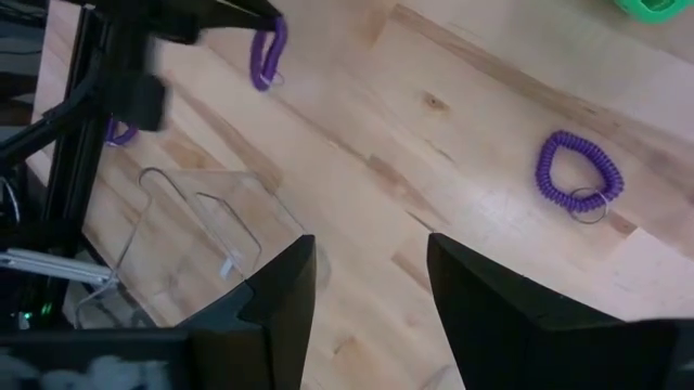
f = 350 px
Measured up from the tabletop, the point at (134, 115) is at 0.150 m.
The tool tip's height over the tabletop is 0.178 m.
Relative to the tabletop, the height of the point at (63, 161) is 0.020 m.
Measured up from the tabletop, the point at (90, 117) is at 0.020 m.
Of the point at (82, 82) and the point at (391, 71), the point at (391, 71) is lower.
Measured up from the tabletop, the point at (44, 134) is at 0.067 m.
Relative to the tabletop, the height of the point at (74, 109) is 0.042 m.
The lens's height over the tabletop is 0.275 m.
